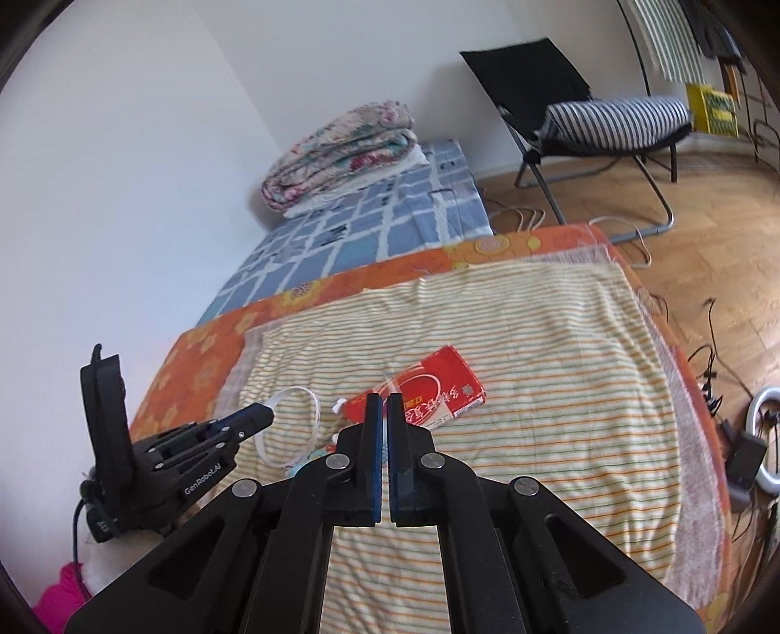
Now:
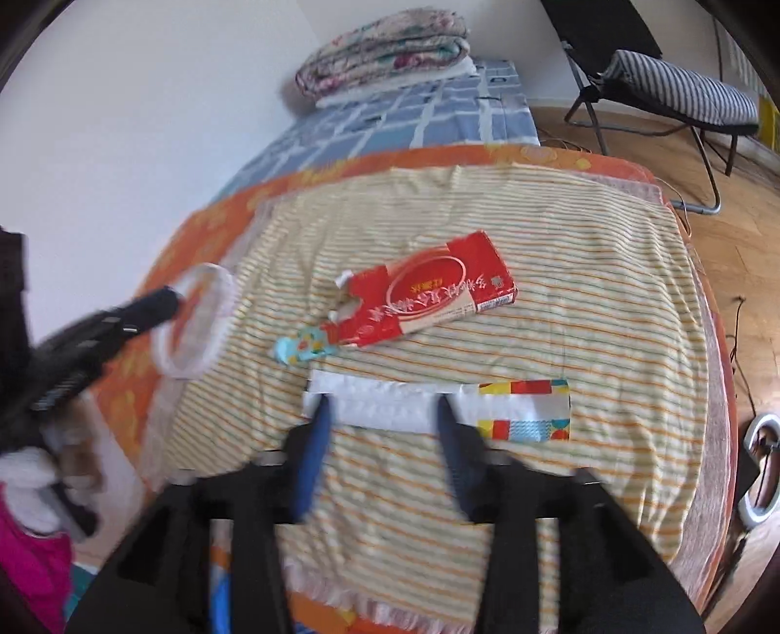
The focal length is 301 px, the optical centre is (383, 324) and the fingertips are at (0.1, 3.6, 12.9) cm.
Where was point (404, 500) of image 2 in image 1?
[421, 575]
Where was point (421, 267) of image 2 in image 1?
[403, 388]
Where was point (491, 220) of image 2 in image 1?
[457, 329]
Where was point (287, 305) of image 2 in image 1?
[293, 430]
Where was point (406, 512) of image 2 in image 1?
[425, 584]
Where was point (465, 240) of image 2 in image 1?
[436, 356]
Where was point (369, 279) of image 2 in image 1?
[361, 404]
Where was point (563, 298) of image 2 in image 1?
[527, 387]
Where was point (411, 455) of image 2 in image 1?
[420, 541]
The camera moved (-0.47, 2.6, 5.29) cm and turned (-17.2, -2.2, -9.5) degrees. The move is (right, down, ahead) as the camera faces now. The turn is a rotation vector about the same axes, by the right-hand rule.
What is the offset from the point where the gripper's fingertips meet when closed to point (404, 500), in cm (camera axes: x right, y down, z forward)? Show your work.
Same point in image 1: (421, 575)
Lens distortion: too large to triangulate
Estimated depth ≈ 18.0 cm
Right of the camera ≈ 1.4 cm
Down from the camera ≈ 12.0 cm
Offset = (right, down, depth) - fingertips = (1.4, 12.0, 18.0) - (0.1, 3.6, 12.9) = (1.3, 8.4, 5.1) cm
Would closing now pinch that exact spot? no
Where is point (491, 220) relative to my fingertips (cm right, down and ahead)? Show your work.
Same point in image 1: (457, 329)
Lens distortion: too large to triangulate
Estimated depth ≈ 29.2 cm
Right of the camera ≈ 11.5 cm
Down from the camera ≈ -11.0 cm
Offset = (right, down, depth) - fingertips = (11.5, -11.0, 29.2) - (0.1, 3.6, 12.9) = (11.4, -14.6, 16.3) cm
Would closing now pinch that exact spot? no
